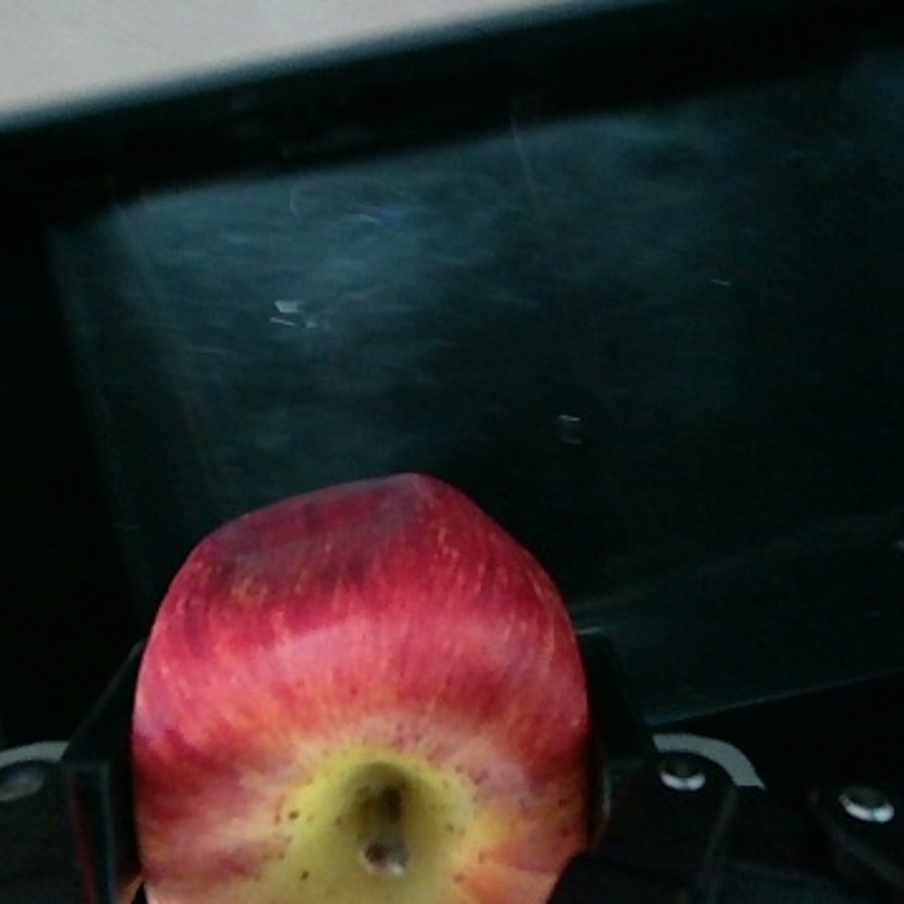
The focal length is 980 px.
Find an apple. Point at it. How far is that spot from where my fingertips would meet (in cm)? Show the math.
Where the fingertips would meet: at (377, 682), depth ≈ 16.4 cm
Apple: at (361, 698), depth ≈ 12.7 cm
Ahead = object depth - fingertip depth = 12.7 - 16.4 = -3.7 cm
Right of the fingertips ≈ 0.0 cm
Down from the fingertips ≈ -1.2 cm
Distance = √(ahead² + right² + down²) = √((-3.7)² + 0.0² + (-1.2)²) = 3.9 cm
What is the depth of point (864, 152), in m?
0.315
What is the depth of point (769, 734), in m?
0.326
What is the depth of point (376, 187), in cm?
30.9
